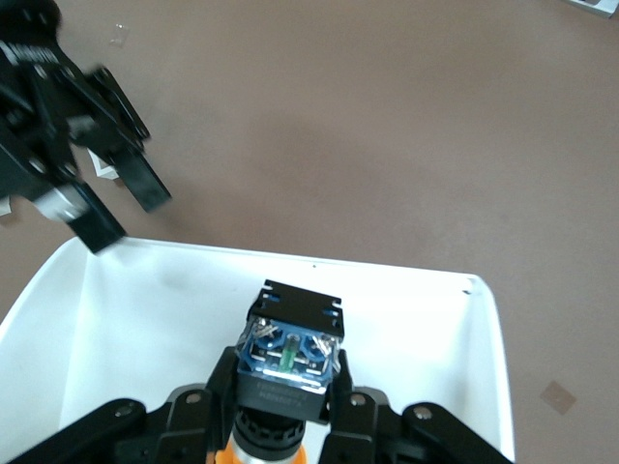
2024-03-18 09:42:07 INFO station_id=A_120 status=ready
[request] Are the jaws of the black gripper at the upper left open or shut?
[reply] The jaws are open.
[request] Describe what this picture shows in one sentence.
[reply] Two black robot grippers are near a white container on a brownish surface, with a clear, blue-tinted block with a black end at the lower gripper.
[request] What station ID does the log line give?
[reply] The station ID is A_120.
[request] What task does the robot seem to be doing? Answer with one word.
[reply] Picking
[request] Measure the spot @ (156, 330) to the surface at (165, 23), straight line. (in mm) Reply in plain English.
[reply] Between the spot @ (156, 330) and the surface at (165, 23), the distance is 434 mm.
